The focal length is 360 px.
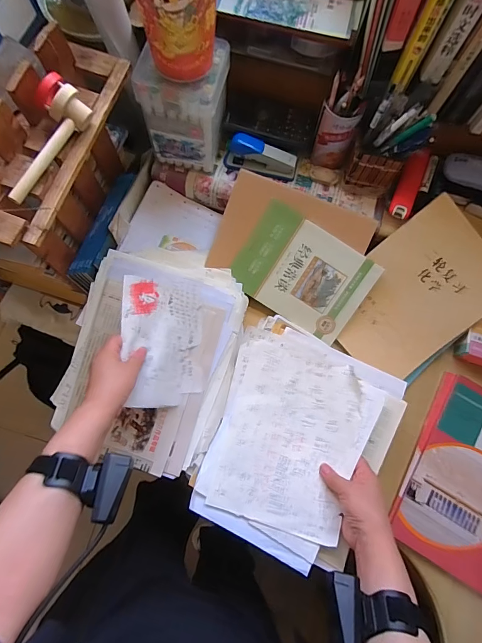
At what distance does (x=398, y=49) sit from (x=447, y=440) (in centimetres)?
59.8

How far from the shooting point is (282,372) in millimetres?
574

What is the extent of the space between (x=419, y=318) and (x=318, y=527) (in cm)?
38.5

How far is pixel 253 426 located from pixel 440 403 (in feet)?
1.129

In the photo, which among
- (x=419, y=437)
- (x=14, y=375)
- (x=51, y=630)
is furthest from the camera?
(x=14, y=375)

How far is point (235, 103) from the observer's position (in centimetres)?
64.3

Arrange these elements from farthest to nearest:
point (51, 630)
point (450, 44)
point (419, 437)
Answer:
point (419, 437), point (450, 44), point (51, 630)

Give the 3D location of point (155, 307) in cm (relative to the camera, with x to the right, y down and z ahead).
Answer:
(-12.9, -2.1, 55.5)

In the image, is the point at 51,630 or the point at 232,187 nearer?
the point at 51,630

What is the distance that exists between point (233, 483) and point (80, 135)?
1.617ft

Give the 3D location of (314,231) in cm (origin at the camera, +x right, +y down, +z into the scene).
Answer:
(12.6, -15.6, 63.1)

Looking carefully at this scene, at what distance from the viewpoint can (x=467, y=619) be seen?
56.4 cm

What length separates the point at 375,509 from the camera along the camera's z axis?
0.457 metres

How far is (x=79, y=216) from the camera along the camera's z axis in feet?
1.937

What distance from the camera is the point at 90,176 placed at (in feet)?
1.896

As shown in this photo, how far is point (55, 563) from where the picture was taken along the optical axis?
35.6cm

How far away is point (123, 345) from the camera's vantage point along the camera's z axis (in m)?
0.521

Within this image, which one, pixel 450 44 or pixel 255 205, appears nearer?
pixel 450 44

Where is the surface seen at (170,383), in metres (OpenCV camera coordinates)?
(-0.114, 0.100, 0.588)

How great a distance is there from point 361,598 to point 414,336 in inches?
16.31

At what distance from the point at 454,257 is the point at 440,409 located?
263 mm

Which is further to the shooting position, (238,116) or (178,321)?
(238,116)

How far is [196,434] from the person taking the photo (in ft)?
1.925
